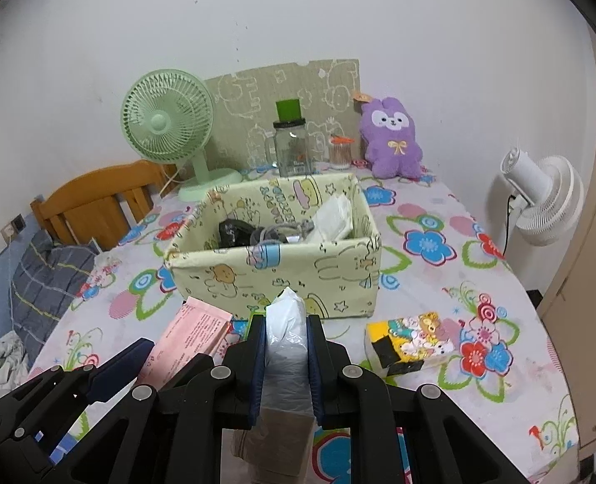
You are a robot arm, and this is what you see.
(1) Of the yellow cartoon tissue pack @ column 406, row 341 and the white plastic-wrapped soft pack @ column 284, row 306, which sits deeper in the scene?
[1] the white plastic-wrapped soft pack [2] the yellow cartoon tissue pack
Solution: [2]
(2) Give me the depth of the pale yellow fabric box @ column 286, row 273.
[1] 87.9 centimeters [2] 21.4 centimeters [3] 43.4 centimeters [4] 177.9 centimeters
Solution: [2]
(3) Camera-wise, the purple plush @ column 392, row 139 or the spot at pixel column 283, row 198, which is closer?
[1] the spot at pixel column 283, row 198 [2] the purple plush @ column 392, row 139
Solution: [1]
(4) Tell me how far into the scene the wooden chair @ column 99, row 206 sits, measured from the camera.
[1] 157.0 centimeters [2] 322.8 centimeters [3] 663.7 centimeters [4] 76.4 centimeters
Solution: [4]
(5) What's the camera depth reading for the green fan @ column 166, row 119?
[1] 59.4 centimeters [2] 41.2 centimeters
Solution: [2]
